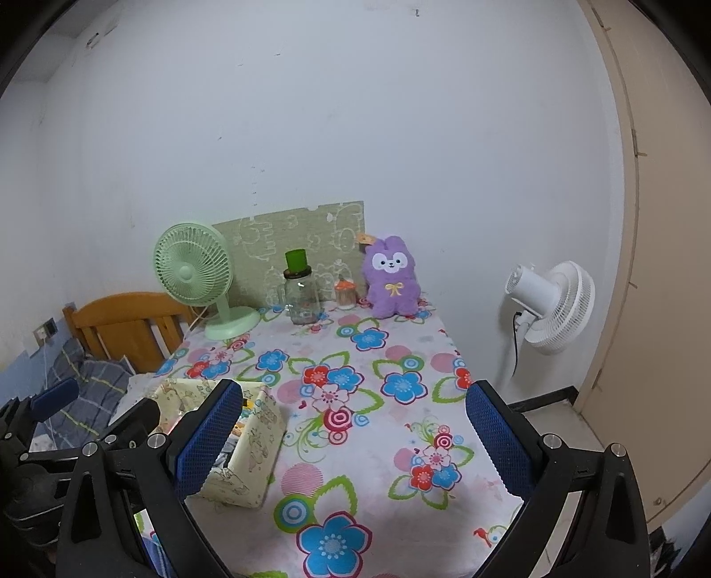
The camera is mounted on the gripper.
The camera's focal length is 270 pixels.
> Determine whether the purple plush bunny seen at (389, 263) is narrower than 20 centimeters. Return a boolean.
True
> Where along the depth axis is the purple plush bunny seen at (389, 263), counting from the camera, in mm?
689 millimeters.
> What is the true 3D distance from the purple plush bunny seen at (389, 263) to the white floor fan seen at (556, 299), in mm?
492 millimeters.
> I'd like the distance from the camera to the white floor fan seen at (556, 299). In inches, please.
24.1 inches.
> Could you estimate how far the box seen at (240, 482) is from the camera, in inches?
9.1 inches.
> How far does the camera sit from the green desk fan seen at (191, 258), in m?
0.536 meters.
